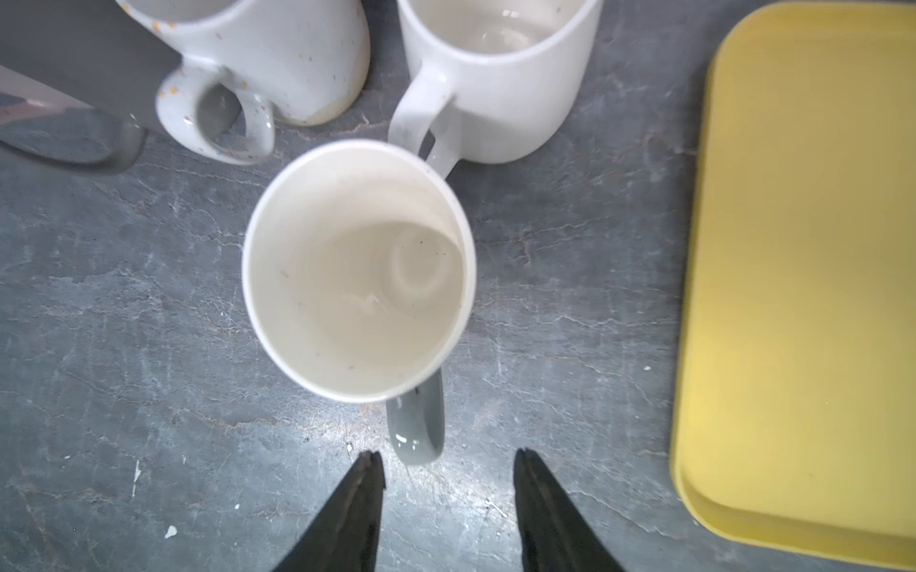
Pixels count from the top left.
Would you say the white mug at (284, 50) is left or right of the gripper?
left
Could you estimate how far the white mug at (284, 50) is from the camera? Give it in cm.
roughly 14.2 centimeters
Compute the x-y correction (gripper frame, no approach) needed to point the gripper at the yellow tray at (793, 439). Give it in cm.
right 19.5 centimeters; down 6.5 centimeters
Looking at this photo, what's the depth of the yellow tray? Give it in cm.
roughly 17.8 centimeters
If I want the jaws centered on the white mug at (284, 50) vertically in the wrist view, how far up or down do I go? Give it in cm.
up 11.0 centimeters
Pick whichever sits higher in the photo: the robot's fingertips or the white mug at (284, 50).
the white mug at (284, 50)
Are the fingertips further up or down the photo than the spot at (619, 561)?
up
